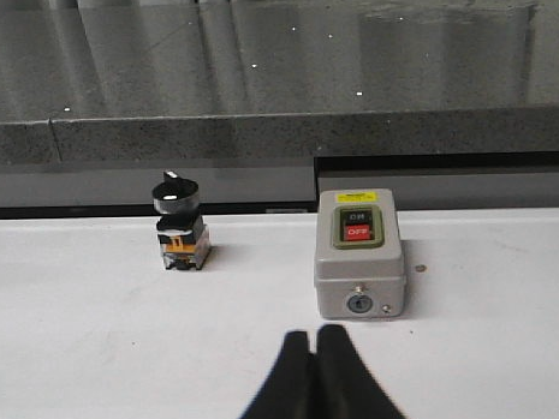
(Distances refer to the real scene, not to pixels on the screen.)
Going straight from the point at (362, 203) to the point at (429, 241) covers 8.0 centimeters.
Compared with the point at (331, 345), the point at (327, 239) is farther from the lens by 29.4 centimeters.
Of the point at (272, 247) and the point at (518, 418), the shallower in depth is the point at (518, 418).
